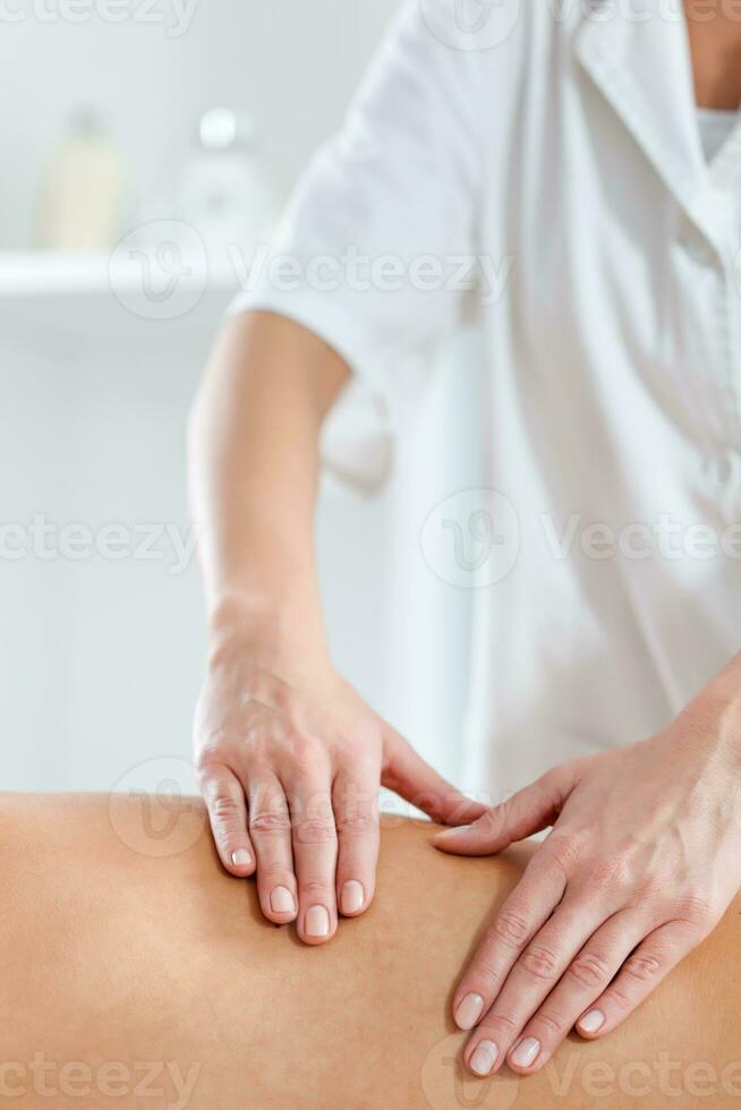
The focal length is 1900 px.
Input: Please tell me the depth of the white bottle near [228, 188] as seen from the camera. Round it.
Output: 1.9 metres.
